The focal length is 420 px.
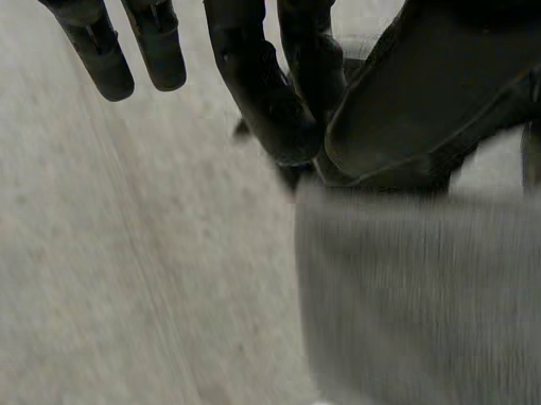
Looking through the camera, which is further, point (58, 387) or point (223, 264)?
point (223, 264)

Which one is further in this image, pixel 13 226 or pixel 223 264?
pixel 223 264

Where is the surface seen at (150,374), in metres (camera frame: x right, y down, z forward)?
(-0.182, 0.262, 0.636)

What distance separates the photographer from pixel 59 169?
64.0 centimetres

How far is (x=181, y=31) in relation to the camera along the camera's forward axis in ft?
2.534

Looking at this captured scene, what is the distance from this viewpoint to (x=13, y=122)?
0.625m

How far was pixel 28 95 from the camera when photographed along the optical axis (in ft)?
2.099

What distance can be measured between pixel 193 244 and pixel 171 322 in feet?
0.427

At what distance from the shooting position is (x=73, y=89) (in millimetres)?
669

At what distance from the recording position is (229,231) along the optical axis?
73.6cm

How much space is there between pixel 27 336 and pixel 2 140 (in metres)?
0.280

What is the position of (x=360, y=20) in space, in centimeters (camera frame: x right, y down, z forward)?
(21.5, -43.6, 98.8)

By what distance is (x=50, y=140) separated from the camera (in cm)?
64.2

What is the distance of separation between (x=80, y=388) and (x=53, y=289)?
5.68 inches

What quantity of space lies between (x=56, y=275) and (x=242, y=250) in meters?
0.288

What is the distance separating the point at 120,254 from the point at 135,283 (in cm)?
5.0

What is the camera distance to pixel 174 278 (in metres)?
0.681

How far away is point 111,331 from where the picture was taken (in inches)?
24.67

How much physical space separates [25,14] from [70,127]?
0.617ft

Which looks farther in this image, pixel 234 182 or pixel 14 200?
pixel 234 182

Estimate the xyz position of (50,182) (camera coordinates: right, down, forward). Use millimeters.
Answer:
(-325, -29, 631)
